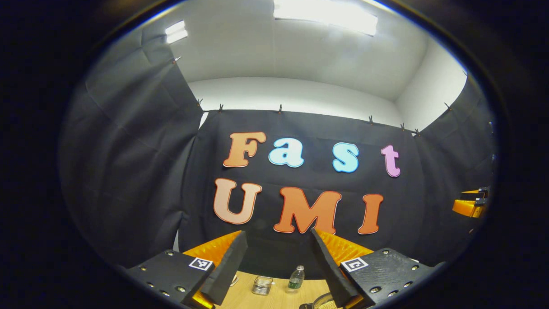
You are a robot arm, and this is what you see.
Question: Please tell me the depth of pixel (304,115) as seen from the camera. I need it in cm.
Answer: about 71.3cm

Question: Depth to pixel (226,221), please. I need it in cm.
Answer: about 51.7cm

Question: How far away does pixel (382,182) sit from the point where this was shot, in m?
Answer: about 0.535m

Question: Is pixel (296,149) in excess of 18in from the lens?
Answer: yes

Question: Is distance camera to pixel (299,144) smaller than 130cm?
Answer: yes

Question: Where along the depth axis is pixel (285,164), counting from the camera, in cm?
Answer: about 60.8cm

